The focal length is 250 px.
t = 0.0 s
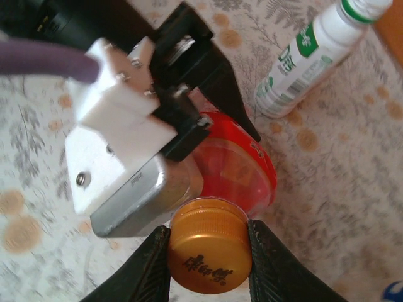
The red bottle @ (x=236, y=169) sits 3.4 centimetres from the gripper's fingertips.
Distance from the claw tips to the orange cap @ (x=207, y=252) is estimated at 1.4 centimetres.
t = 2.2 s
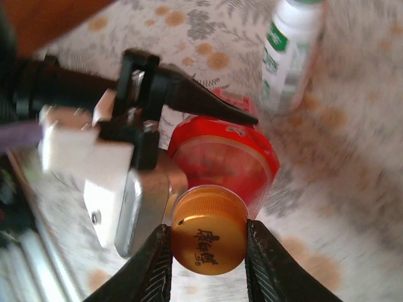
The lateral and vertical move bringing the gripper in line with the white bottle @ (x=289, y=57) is 9.4 centimetres right and 4.5 centimetres up.
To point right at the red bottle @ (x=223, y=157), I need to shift 0.8 centimetres right and 1.6 centimetres up.
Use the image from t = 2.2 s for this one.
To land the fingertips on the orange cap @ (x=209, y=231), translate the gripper 0.0 centimetres right, 1.0 centimetres up and 0.8 centimetres back.
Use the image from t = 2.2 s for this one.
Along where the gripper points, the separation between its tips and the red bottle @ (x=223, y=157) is 3.5 centimetres.
